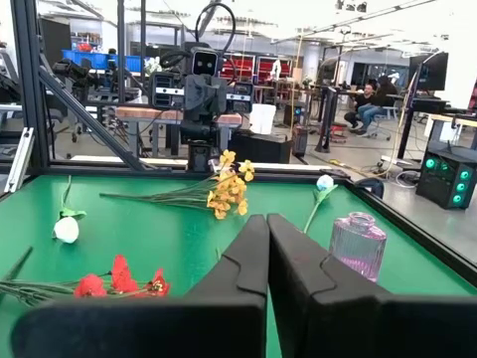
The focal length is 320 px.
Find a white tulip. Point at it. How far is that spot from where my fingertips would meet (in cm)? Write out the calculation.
Where the fingertips would meet: pixel (260, 231), depth ≈ 10.9 cm
White tulip: pixel (66, 228), depth ≈ 44.5 cm
Ahead = object depth - fingertip depth = 44.5 - 10.9 = 33.6 cm
Right of the fingertips ≈ -23.6 cm
Down from the fingertips ≈ 5.4 cm
Total distance = sqrt(ahead^2 + right^2 + down^2) = sqrt(33.6^2 + (-23.6)^2 + 5.4^2) = 41.4 cm
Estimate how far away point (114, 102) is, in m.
2.037
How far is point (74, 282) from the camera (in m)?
0.343
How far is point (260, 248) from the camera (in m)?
0.078
